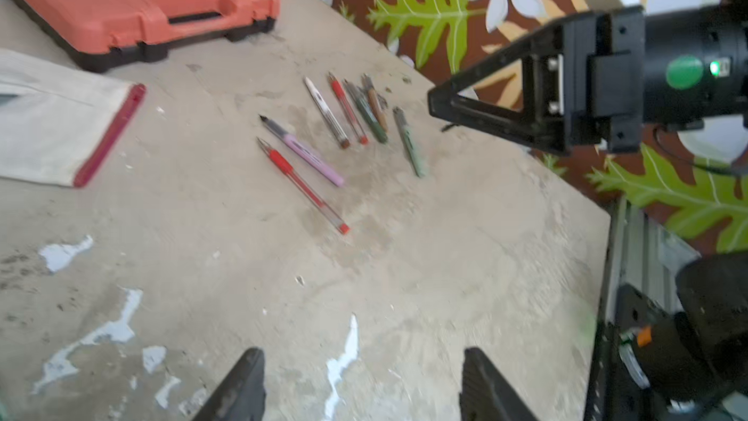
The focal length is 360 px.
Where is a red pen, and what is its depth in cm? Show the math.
Location: (270, 151)
Edges: (258, 138), (346, 232)
Size in pixels = sqrt((346 - 258)^2 + (232 - 138)^2) = 129 px
Physical size ≈ 13.8 cm
Distance from the camera = focal length * physical size / size in pixels = 360 * 13.8 / 129 = 38.5 cm
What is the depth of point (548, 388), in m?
0.316
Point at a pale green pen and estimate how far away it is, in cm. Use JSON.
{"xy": [398, 113], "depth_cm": 51.4}
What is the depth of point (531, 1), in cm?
55.9
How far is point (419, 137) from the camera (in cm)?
50.4
